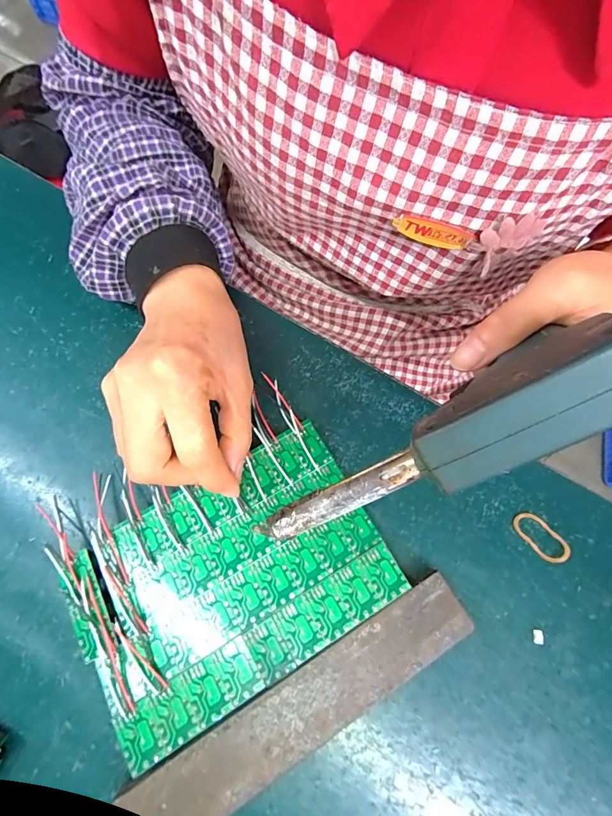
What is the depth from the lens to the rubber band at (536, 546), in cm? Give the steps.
Edge pixels: (517, 514), (566, 562)
Physical span parallel to the image plane ≈ 4.3 cm
Apparent span = √((566 - 517)² + (562 - 514)²) = 69 px
Focal length ≈ 380 px
Depth = focal length × physical span / apparent span = 380 × 4.3 / 69 = 23.7 cm
